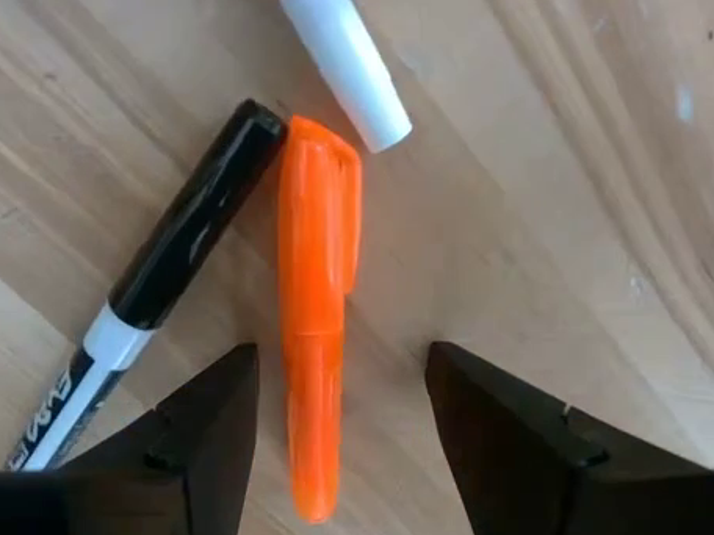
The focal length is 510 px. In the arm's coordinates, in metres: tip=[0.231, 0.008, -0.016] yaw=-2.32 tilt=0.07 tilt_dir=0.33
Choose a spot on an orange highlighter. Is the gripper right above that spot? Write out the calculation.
Orange highlighter: pixel (317, 307)
Spot straight below the gripper: (350, 361)
Offset right in the image ≈ -0.007 m
Offset up in the image ≈ 0.016 m
Image right, in the arm's axes = (cos(yaw), sin(yaw)) = (cos(-2.32), sin(-2.32)) = (-0.681, -0.732)
Image up, in the arm's axes = (-sin(yaw), cos(yaw)) = (0.732, -0.681)
Move = offset right · image right + offset up · image up = -0.007 · (-0.681, -0.732) + 0.016 · (0.732, -0.681) = (0.016, -0.006) m
Goal = tip + move = (0.231, 0.008) + (0.016, -0.006) = (0.247, 0.002) m
Length of the move = √(0.016² + (-0.006)²) = 0.017 m
Lined up (within 0.02 m)? 0.017 < 0.02, so yes
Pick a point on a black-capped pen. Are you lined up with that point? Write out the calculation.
Black-capped pen: pixel (168, 276)
Spot straight below the gripper: (350, 361)
Offset right in the image ≈ -0.034 m
Offset up in the image ≈ 0.022 m
Image right, in the arm's axes = (cos(yaw), sin(yaw)) = (cos(-2.32), sin(-2.32)) = (-0.681, -0.732)
Image up, in the arm's axes = (-sin(yaw), cos(yaw)) = (0.732, -0.681)
Move = offset right · image right + offset up · image up = -0.034 · (-0.681, -0.732) + 0.022 · (0.732, -0.681) = (0.039, 0.010) m
Goal = tip + move = (0.231, 0.008) + (0.039, 0.010) = (0.270, 0.018) m
Length of the move = √(0.039² + 0.010²) = 0.040 m
Lined up (within 0.02 m)? 0.040 ≥ 0.02, so no
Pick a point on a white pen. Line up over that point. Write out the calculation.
White pen: pixel (338, 64)
Spot straight below the gripper: (350, 361)
Offset right in the image ≈ -0.004 m
Offset up in the image ≈ 0.060 m
Image right, in the arm's axes = (cos(yaw), sin(yaw)) = (cos(-2.32), sin(-2.32)) = (-0.681, -0.732)
Image up, in the arm's axes = (-sin(yaw), cos(yaw)) = (0.732, -0.681)
Move = offset right · image right + offset up · image up = -0.004 · (-0.681, -0.732) + 0.060 · (0.732, -0.681) = (0.047, -0.038) m
Goal = tip + move = (0.231, 0.008) + (0.047, -0.038) = (0.278, -0.030) m
Length of the move = √(0.047² + (-0.038)²) = 0.060 m
Lined up before the move (within 0.02 m)? 0.060 ≥ 0.02, so no
